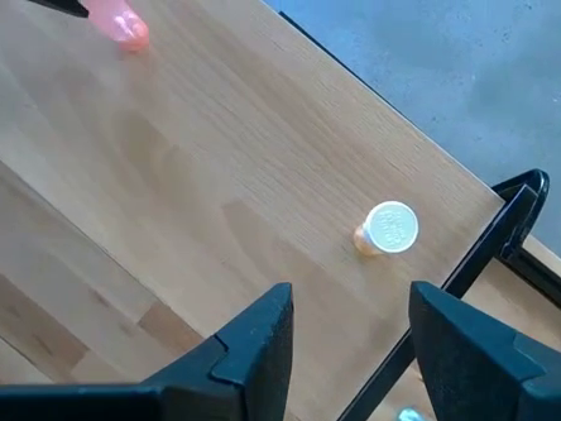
Question: Is the orange bottle at pixel x=387, y=230 leftwards compared to the claw? Format: JSON
Answer: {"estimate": false}

Question: Estimate how much forward motion is left before the fingertips draw even with the orange bottle at pixel x=387, y=230. Measure in mm. Format: JSON
Answer: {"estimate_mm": 97}

